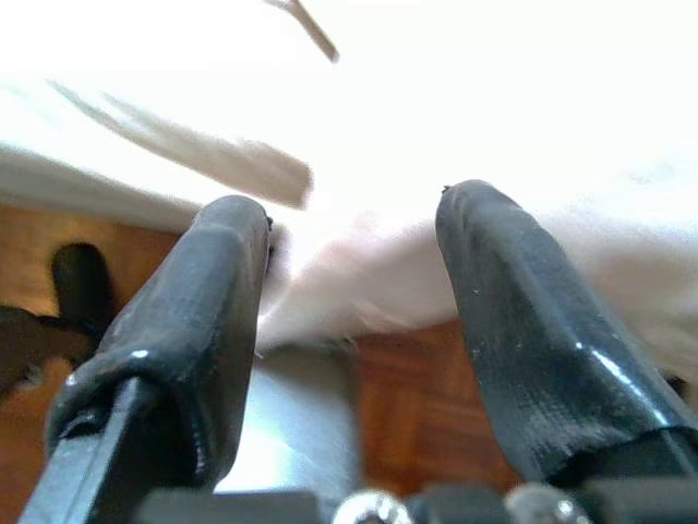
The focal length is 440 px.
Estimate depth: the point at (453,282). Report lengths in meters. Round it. 0.09
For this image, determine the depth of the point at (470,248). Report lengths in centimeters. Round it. 8
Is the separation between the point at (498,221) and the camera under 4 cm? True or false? False.
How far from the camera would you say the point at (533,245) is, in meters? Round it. 0.07
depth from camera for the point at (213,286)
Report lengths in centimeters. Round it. 6
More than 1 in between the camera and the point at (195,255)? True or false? True.
